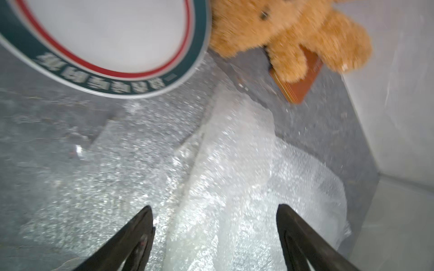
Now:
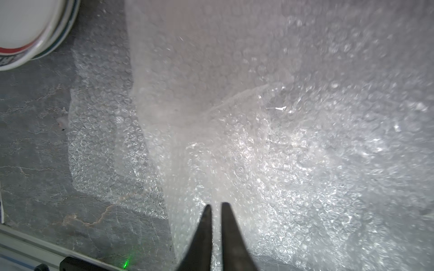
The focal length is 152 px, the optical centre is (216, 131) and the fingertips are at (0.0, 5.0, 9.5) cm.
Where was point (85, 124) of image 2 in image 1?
[105, 160]
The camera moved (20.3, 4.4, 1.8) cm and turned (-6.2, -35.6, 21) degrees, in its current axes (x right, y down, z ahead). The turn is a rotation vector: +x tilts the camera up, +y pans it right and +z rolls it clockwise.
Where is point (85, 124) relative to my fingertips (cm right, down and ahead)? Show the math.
Match in image 1: (105, 160)
Lens distortion: small
With the camera's turn undone = (105, 160) rotated by (6.2, 35.6, -21) degrees = (225, 154)
Disparity in x = 225 - 85 = 140 px
Pixels from centre = 225 - 216 = 9 px
Depth = (focal length * move right - pixels from centre * move ahead) / disparity = (152 * 20.3 - 9 * 1.8) / 140 = (3085.6 - 16.2) / 140 = 3069.4 / 140 = 21.9 cm
Right of the camera = (x - centre x) * depth / focal length = (85 - 216) * 21.9 / 152 = -18.9 cm
Down from the camera = (y - centre y) * depth / focal length = (124 - 131) * 21.9 / 152 = -1.0 cm
Offset = (right, down, depth) - fingertips = (-18.9, -1.0, 21.9) - (0.0, 5.0, 9.5) = (-18.9, -6.0, 12.4) cm
Is that point where the fingertips would close? no
